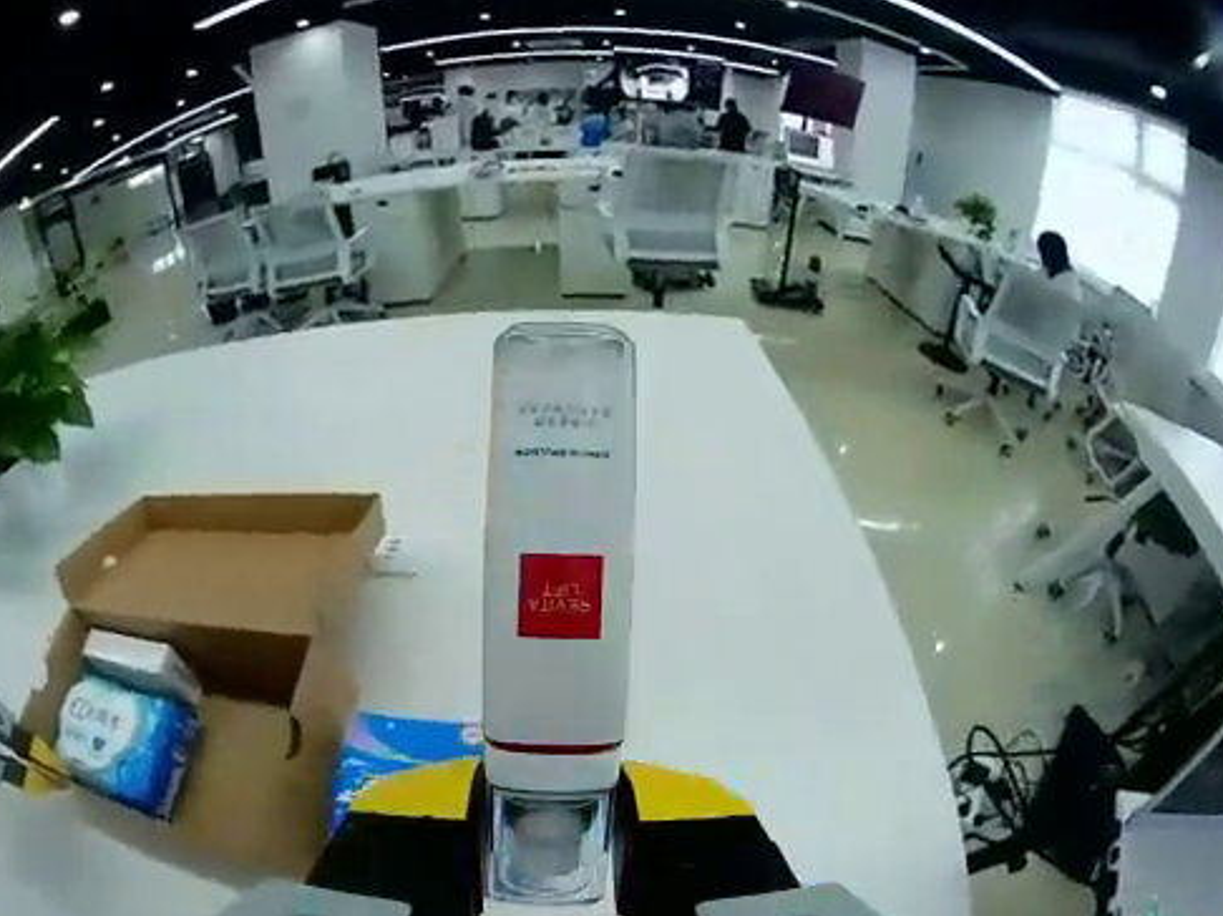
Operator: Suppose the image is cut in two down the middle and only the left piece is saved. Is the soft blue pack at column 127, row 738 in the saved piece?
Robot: Yes.
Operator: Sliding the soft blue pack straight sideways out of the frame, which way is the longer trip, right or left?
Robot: Right.
